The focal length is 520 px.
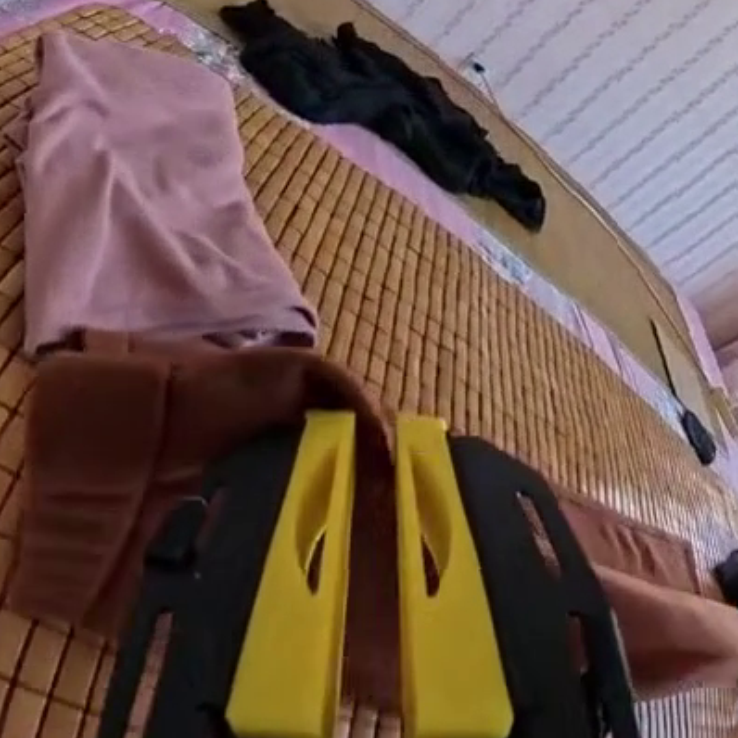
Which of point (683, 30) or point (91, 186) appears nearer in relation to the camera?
point (91, 186)

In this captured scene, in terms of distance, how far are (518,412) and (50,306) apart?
0.659 metres

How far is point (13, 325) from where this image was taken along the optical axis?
38.8 centimetres

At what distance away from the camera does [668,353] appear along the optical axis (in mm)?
1584

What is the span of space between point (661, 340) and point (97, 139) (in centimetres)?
169.3

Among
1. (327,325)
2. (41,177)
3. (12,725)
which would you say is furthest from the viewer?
(327,325)

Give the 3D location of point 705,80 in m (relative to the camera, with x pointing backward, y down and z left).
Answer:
(-1.640, -1.170, -1.311)

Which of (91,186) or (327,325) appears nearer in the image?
(91,186)

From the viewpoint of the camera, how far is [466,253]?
96.0cm

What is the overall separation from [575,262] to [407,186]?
0.672 m

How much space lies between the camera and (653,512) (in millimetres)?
943

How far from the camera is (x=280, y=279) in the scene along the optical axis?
20.50 inches

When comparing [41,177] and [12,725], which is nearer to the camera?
[12,725]

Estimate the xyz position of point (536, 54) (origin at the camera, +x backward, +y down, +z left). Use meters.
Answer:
(-1.724, -1.197, -0.618)

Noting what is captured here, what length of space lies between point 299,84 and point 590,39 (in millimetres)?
1426

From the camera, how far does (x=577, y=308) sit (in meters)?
1.224

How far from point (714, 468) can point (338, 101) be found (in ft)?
4.746

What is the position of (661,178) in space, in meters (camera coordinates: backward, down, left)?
(-1.991, -0.848, -1.259)

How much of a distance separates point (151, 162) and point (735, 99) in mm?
2250

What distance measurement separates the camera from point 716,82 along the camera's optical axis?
1.630m

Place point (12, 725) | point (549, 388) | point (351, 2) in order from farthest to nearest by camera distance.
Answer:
point (351, 2) → point (549, 388) → point (12, 725)

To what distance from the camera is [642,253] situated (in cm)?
212.5

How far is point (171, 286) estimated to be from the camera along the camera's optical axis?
17.62 inches
